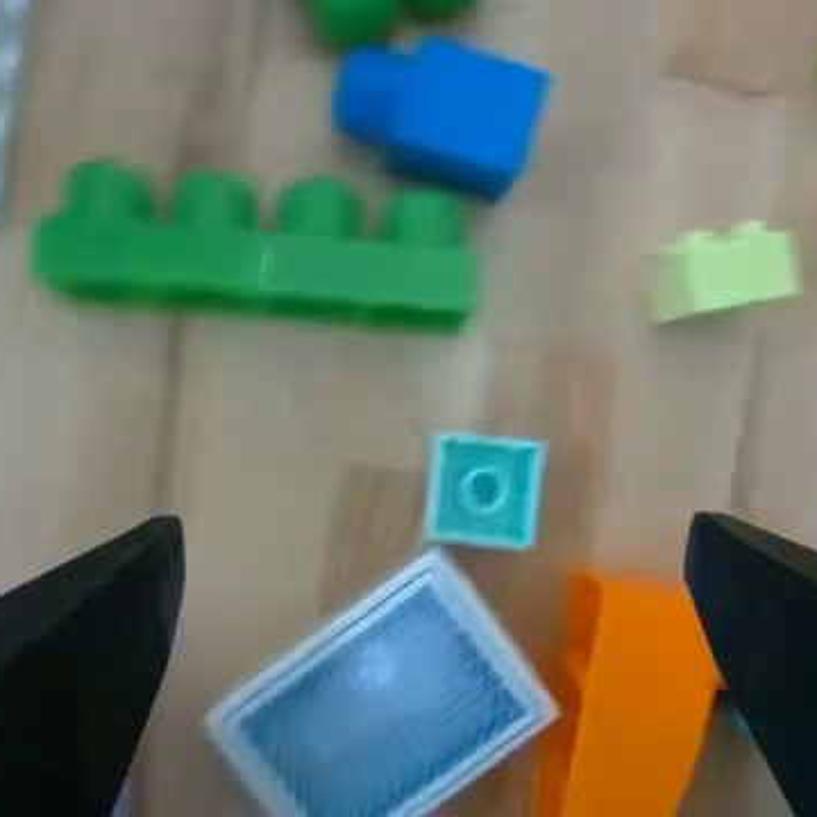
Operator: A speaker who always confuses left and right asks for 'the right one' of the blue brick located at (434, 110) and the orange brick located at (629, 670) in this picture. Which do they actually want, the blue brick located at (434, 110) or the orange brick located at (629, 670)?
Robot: The blue brick
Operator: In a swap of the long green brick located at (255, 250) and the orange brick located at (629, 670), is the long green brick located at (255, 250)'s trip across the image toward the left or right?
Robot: Right
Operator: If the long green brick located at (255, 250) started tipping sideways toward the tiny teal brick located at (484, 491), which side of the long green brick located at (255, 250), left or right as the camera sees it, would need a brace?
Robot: Right
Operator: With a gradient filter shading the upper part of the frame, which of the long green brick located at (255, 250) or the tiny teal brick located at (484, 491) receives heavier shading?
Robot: The long green brick
